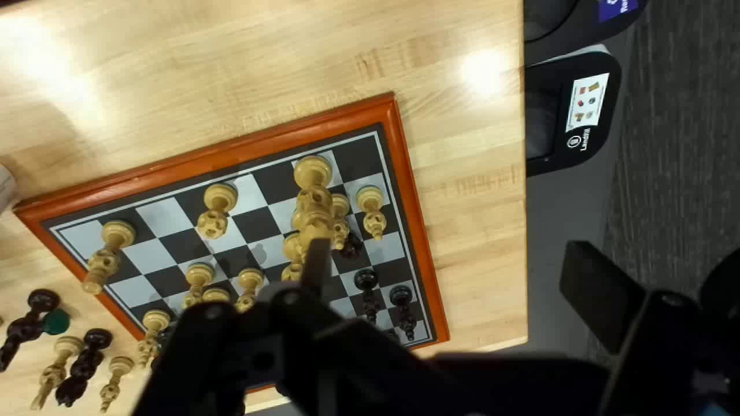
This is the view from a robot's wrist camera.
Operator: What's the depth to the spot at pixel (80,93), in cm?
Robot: 35.2
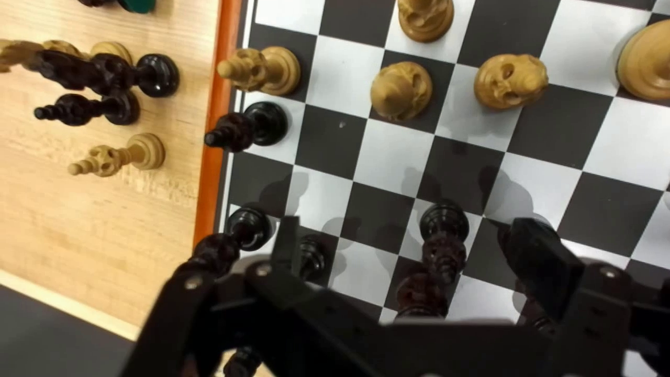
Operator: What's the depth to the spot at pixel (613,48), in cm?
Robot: 18.8
